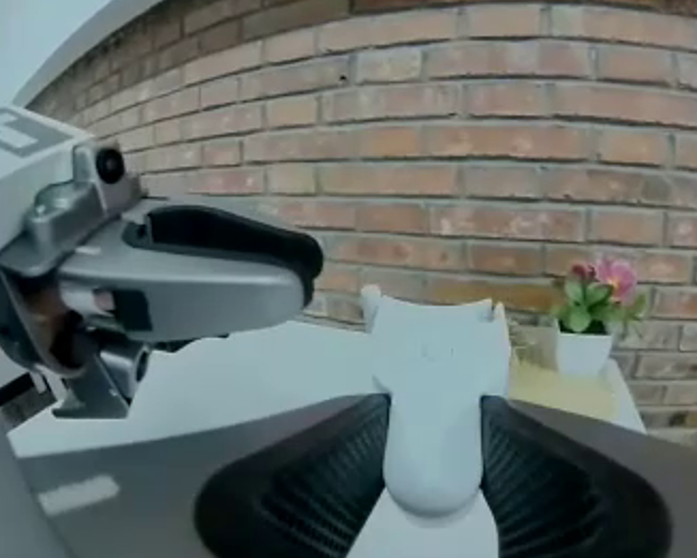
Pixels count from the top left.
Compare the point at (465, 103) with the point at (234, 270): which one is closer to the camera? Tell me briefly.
The point at (234, 270).
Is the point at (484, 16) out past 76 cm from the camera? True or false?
false
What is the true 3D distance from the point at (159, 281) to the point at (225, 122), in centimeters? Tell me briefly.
approx 59.4 cm
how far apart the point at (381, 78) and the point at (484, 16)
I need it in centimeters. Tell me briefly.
Estimated: 17.7 cm.
